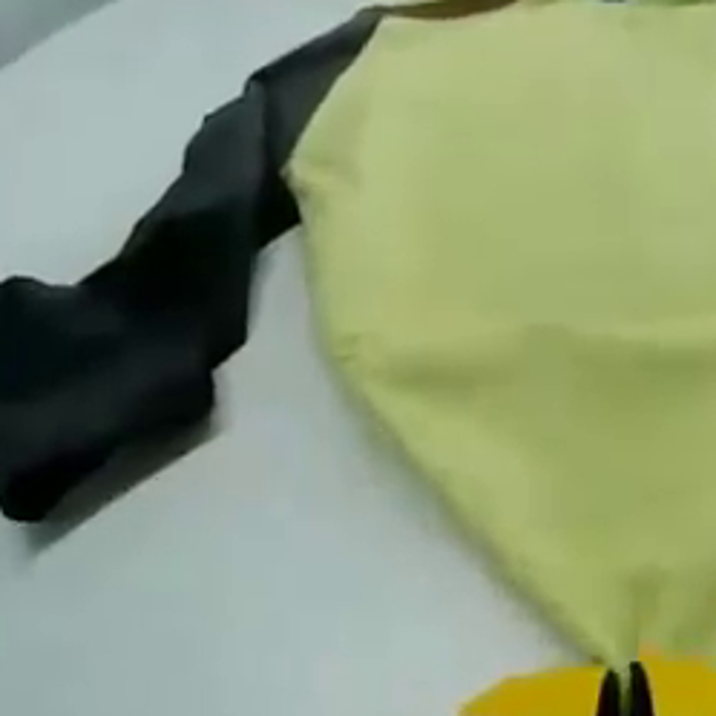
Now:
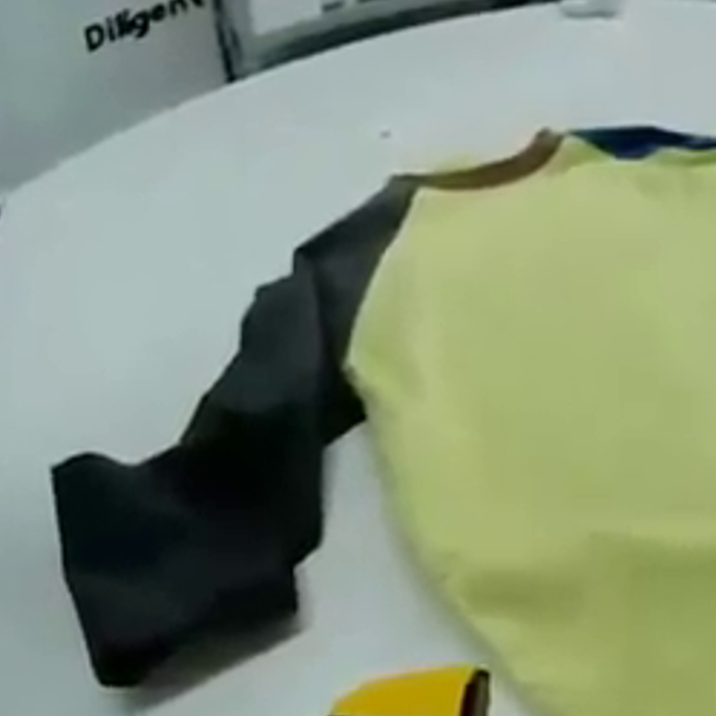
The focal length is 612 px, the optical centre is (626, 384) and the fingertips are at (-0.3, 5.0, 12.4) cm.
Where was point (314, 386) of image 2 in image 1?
[253, 194]
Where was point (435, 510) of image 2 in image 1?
[358, 297]
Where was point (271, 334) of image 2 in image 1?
[215, 153]
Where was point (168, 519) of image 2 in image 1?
[93, 338]
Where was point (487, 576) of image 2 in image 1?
[403, 359]
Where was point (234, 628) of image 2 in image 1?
[148, 439]
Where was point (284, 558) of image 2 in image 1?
[204, 361]
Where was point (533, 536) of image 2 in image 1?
[463, 325]
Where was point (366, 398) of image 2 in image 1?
[301, 196]
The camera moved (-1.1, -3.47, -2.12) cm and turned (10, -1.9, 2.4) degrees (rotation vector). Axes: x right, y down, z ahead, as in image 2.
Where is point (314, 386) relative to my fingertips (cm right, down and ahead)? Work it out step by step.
In image 1: (253, 194)
Lens distortion: too large to triangulate
Depth ≈ 23.1 cm
Right of the camera ≈ -13.0 cm
Down from the camera ≈ 0.1 cm
Offset = (right, down, depth) - fingertips = (-13.0, 0.1, 23.1) - (-0.3, 5.0, 12.4) = (-12.7, -4.9, 10.7) cm
Between the fingers? no
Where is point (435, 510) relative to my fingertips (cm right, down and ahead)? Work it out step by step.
In image 1: (358, 297)
Lens distortion: too large to triangulate
Depth ≈ 19.7 cm
Right of the camera ≈ -6.5 cm
Down from the camera ≈ 4.3 cm
Offset = (right, down, depth) - fingertips = (-6.5, 4.3, 19.7) - (-0.3, 5.0, 12.4) = (-6.2, -0.7, 7.3) cm
Between the fingers? no
